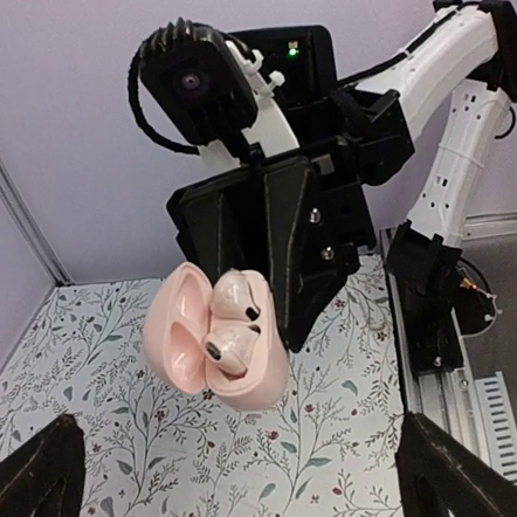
What is the two-direction offset between the gripper axis and the pale pink charging case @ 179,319? -> The move is 1.9 cm to the left and 1.1 cm up.
Given the gripper's current pointing direction, how far ahead of the fingertips is the earbud @ 232,293? -> The earbud @ 232,293: 4.6 cm.
To get the tool pointing straight at the earbud @ 232,293, which way do I go and by how much? -> Shift it 0.3 cm to the left and 1.6 cm up.
Going 8 cm along the direction the fingers point: short of the pale pink charging case still? Answer yes or no. -> no
